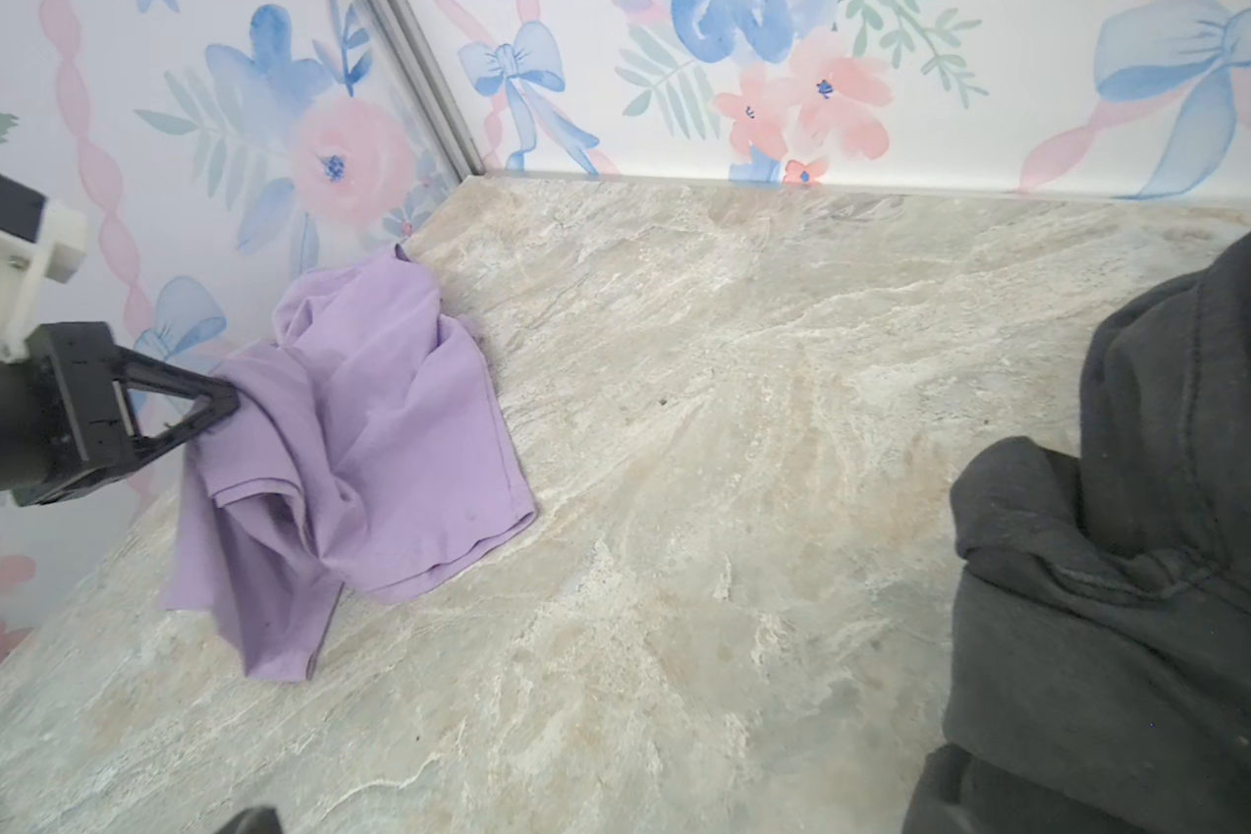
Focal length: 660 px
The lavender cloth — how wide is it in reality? About 24.2cm.
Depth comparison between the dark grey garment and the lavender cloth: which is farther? The lavender cloth is further.
